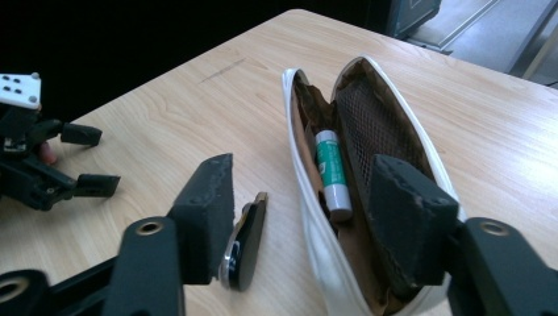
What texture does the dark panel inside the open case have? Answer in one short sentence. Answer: It has a mesh texture.
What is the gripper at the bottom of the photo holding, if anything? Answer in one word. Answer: Nothing
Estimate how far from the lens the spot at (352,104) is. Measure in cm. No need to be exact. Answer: 25 centimeters
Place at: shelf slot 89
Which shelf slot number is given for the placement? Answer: The slot number given is 89.
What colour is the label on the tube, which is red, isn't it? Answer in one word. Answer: Green
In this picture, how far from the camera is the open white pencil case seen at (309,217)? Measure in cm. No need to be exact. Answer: 16 centimeters
